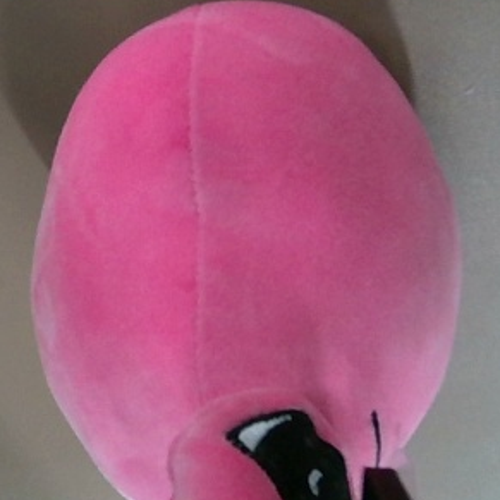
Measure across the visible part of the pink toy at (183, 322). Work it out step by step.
Real size ≈ 12.0 cm
Edge pixels: (32, 297), (446, 366)
Size in the image = √((446 − 32)² + (366 − 297)²) = 420 px
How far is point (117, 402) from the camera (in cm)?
16.4
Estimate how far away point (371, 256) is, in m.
0.165
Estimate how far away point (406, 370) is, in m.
0.174
